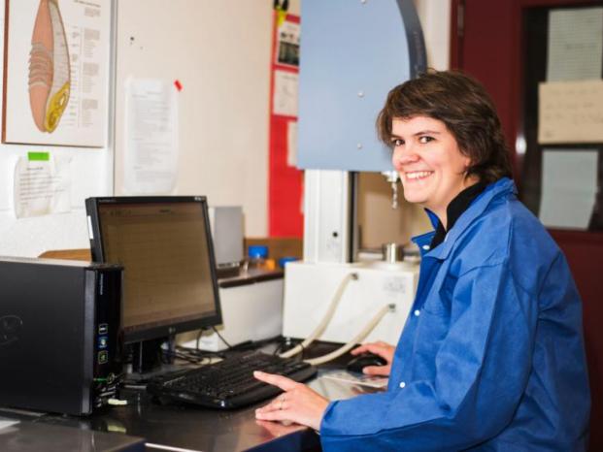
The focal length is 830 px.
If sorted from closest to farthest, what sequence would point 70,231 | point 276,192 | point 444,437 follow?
1. point 444,437
2. point 70,231
3. point 276,192

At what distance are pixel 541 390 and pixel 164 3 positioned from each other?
4.90 feet

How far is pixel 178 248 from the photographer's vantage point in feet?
6.64

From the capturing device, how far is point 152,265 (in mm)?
1929

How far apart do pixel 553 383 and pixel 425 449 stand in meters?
0.28

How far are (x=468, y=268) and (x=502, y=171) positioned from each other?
369 millimetres

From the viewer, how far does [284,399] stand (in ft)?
5.35

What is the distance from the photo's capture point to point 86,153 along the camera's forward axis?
211 cm

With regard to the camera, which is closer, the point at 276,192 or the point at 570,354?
the point at 570,354

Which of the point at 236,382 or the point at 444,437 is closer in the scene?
the point at 444,437

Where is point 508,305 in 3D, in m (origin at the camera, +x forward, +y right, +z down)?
(1.43, 0.36, 0.14)

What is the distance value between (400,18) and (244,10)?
69cm

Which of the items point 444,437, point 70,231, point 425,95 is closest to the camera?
point 444,437

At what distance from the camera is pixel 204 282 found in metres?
2.10

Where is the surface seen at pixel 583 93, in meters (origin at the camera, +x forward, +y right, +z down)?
(3.16, 1.08, -0.51)

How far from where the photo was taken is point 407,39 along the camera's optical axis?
2190mm

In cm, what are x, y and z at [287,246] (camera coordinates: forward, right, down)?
(291, -5, 7)

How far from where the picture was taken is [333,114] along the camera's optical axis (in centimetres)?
232

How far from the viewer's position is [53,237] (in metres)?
2.02

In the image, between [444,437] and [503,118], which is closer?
[444,437]

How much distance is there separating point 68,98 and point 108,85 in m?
0.15

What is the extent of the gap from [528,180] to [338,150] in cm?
123

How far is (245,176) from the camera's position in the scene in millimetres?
2761
